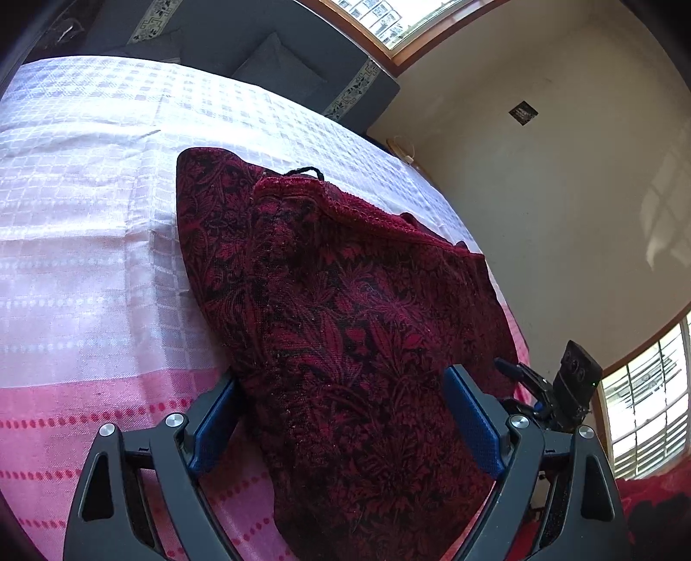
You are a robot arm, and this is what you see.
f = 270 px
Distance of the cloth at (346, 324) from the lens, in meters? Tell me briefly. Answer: Looks like 0.109 metres.
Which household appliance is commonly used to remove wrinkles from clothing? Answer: A clothes iron
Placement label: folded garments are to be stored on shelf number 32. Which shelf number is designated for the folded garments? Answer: Shelf number 32
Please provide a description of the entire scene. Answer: A dark red and black fabric item with a leafy pattern rests on a bed covered in white and pink cloth, and gripper jaws with blue pads extend from the bottom of the view. Behind the bed are a dark grey headboard and a pale wall with a small dark square on it. Windows are visible at the top and on the right, and the wide-angle lens makes the room appear curved and tilted.
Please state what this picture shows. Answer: The picture shows a dark red and black patterned fabric item lying on a bed with a white and pink cover, with the blue-padded jaws of a gripper in the foreground.
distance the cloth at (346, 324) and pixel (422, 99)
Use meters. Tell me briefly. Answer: It comes to 1.980 metres.
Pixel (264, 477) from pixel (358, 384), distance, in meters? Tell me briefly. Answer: Looks like 0.059 metres.
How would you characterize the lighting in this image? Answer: Bright daylight enters through the windows, leaving parts of the scene in shadow.
